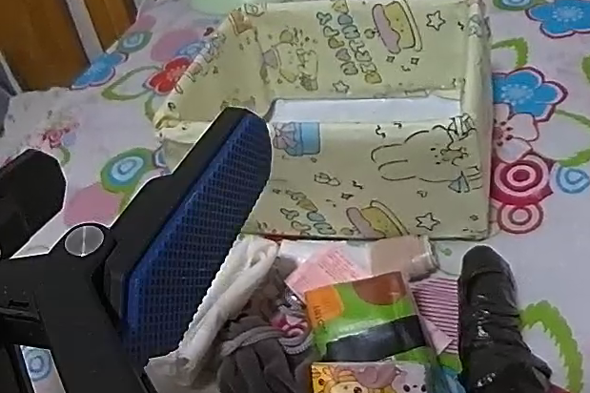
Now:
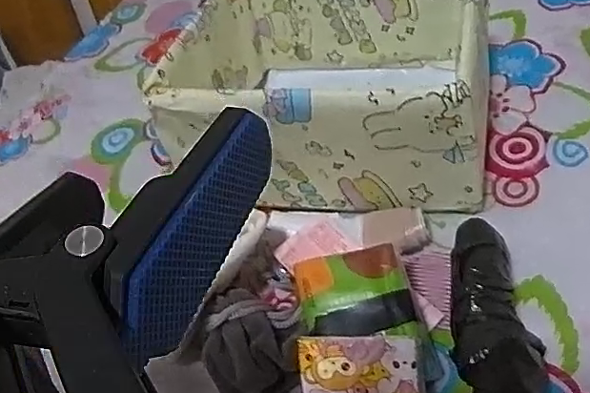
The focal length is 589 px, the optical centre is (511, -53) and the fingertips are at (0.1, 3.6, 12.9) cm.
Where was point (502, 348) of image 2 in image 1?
[509, 372]
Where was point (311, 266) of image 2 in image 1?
[321, 294]
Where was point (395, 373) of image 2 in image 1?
out of view
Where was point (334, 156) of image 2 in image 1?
[342, 187]
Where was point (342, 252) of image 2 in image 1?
[352, 280]
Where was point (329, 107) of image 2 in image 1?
[337, 139]
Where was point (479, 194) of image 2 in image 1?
[485, 221]
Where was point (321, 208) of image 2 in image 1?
[330, 236]
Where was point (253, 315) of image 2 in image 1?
[265, 341]
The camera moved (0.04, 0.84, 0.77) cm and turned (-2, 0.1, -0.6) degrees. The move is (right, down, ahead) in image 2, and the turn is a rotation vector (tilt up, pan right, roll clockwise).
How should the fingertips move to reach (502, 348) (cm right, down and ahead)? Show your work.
In image 1: (509, 372)
Lens distortion: too large to triangulate
Estimated depth ≈ 19.6 cm
Right of the camera ≈ -0.4 cm
Down from the camera ≈ 16.1 cm
From the fingertips = (right, down, depth) - fingertips = (-0.4, 16.1, 19.6) - (0.1, 3.6, 12.9) = (-0.5, 12.5, 6.7) cm
If I closed now, would that point be between the fingertips? no
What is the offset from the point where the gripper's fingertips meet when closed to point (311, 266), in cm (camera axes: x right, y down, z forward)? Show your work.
In image 1: (321, 294)
Lens distortion: too large to triangulate
Estimated depth ≈ 24.3 cm
Right of the camera ≈ -9.7 cm
Down from the camera ≈ 15.5 cm
From the fingertips = (right, down, depth) - fingertips = (-9.7, 15.5, 24.3) - (0.1, 3.6, 12.9) = (-9.8, 11.9, 11.4) cm
If I closed now, would that point be between the fingertips? no
